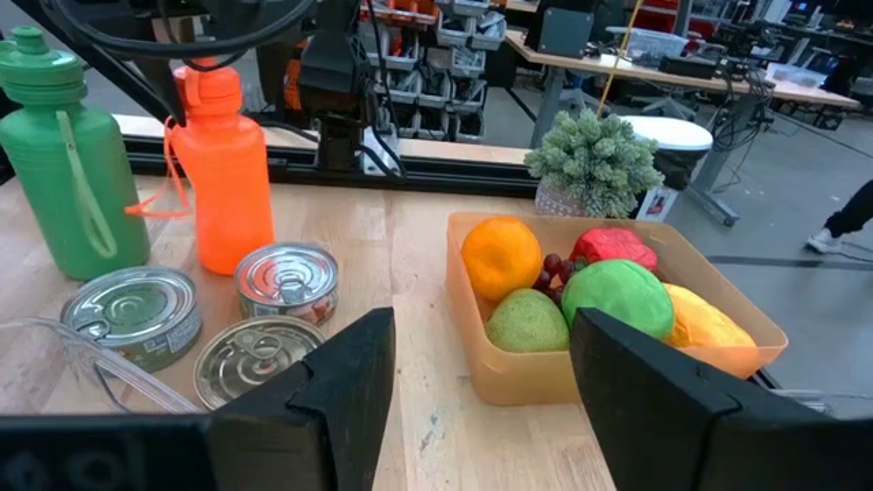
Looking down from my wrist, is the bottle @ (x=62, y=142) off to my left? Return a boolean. true
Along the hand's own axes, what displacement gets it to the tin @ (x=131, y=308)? left: 23.8 centimeters; down: 10.0 centimeters; forward: 19.2 centimeters
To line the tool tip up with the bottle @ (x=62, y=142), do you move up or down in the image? up
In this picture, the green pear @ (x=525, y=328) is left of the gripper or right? right
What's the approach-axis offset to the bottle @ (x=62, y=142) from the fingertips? 22.3 centimeters
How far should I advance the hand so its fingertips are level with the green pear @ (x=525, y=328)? 18.3 centimeters
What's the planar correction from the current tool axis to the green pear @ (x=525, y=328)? right: 5.2 centimeters; down: 11.0 centimeters
